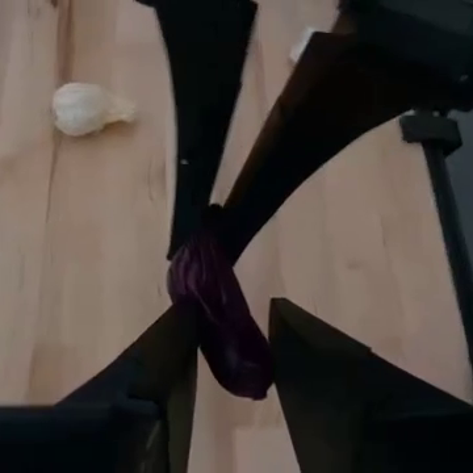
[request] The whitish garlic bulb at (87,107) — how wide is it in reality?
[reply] 4 cm wide.
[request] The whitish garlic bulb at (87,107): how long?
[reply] Roughly 6 cm at its longest.
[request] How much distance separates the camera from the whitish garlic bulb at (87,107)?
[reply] It's 33 cm away.
